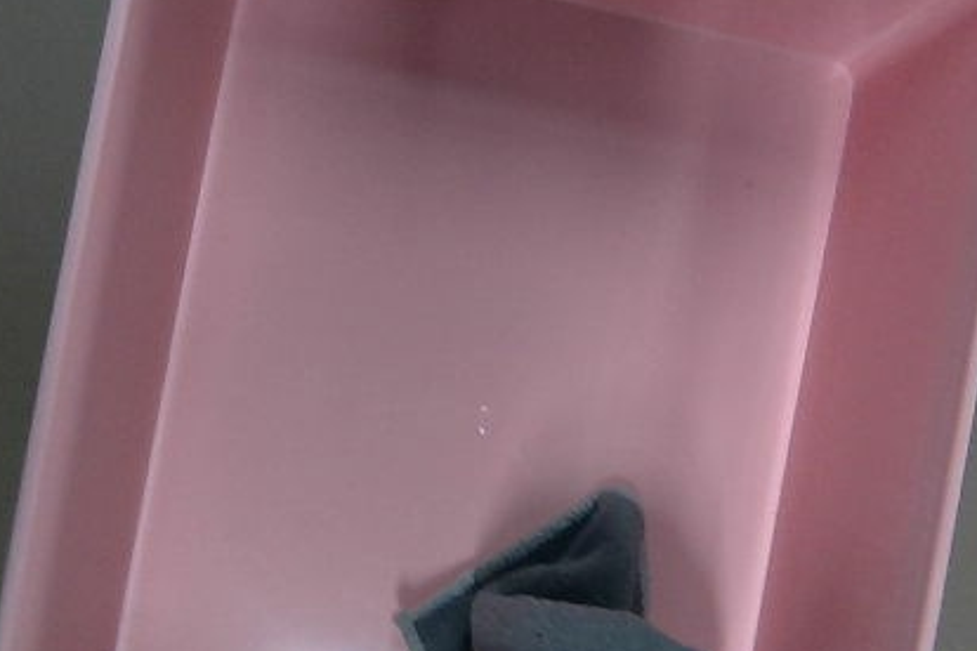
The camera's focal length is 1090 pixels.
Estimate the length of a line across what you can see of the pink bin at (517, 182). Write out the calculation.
Real size ≈ 24.1 cm
Edges: (49, 362), (953, 520)
Size in the image = sqrt((953 - 49)^2 + (520 - 362)^2) = 918 px
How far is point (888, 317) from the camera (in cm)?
34.6
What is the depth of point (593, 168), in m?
0.389
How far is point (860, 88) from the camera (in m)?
0.393
